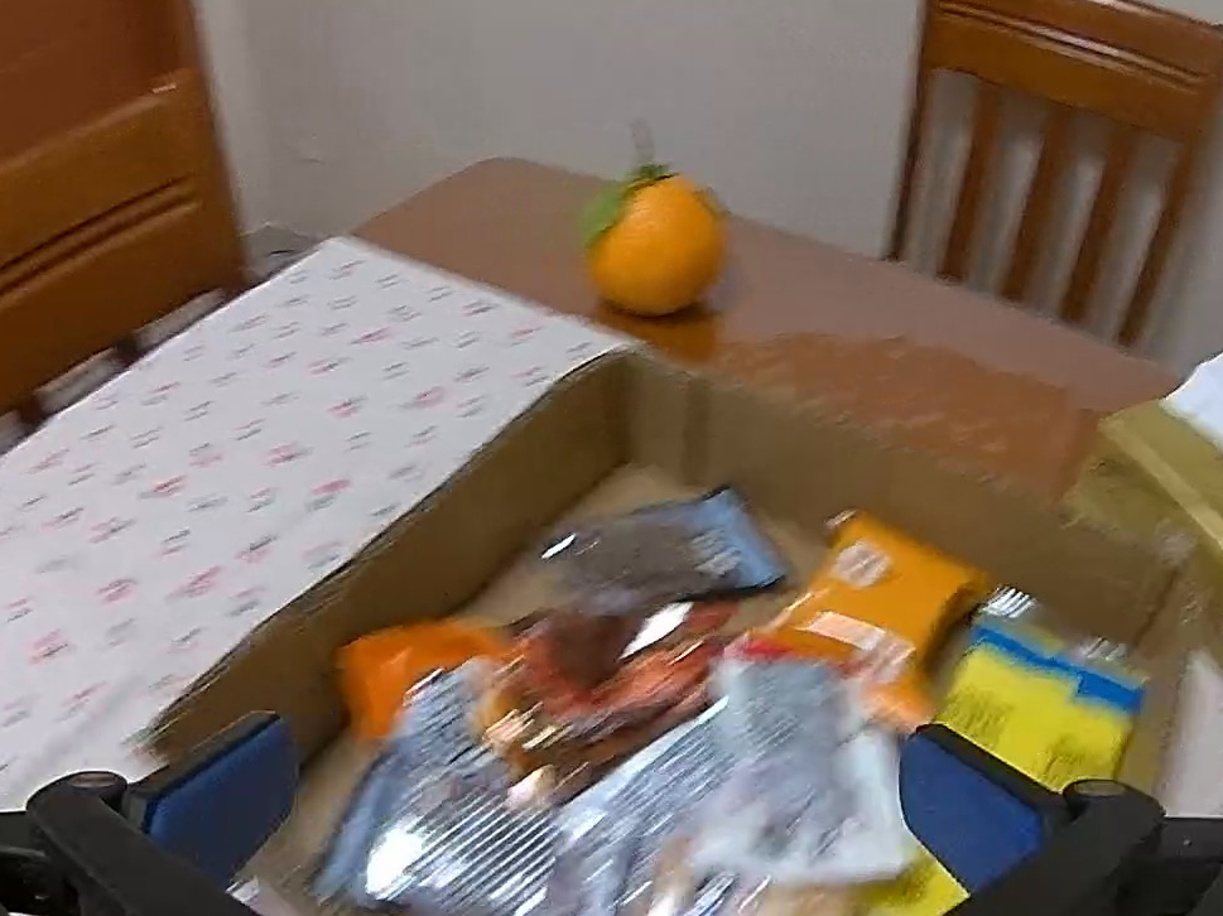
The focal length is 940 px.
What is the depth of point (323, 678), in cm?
30.0
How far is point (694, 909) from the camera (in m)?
0.243
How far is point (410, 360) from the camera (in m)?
0.503
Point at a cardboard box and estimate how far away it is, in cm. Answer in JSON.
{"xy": [622, 433], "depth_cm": 40.8}
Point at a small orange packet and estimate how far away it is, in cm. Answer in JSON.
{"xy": [378, 666], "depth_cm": 29.6}
